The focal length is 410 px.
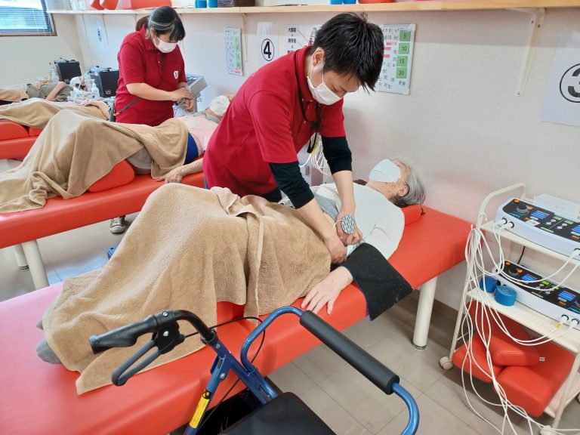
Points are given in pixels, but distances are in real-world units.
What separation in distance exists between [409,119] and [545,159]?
62 centimetres

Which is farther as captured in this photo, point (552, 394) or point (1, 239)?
point (1, 239)

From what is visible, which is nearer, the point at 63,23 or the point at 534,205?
the point at 534,205

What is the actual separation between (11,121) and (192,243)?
108 inches

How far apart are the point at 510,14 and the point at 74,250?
2.68 m

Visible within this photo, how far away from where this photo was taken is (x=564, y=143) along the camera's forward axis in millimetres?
1465

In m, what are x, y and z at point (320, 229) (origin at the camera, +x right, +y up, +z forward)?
(0.10, -0.04, 1.40)

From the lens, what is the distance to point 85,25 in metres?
5.15

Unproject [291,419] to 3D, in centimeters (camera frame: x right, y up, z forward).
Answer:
(0, -50, 101)

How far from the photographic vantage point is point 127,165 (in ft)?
7.10

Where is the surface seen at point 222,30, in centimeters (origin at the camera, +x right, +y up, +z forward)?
(-49, 135, 294)

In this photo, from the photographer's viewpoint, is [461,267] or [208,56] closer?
[461,267]

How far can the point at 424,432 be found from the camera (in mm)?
1474

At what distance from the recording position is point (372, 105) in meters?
2.10

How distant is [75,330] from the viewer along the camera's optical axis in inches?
40.2

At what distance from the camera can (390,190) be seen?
1822 mm

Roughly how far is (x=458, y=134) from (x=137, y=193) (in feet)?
5.19

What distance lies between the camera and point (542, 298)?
1.42m

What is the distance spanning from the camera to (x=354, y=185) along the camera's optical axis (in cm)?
179

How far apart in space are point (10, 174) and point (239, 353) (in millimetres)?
1740

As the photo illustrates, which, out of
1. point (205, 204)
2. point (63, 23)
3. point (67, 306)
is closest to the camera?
point (67, 306)

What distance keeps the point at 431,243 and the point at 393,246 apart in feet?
0.70

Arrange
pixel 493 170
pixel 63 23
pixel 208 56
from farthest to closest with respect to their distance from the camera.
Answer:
1. pixel 63 23
2. pixel 208 56
3. pixel 493 170
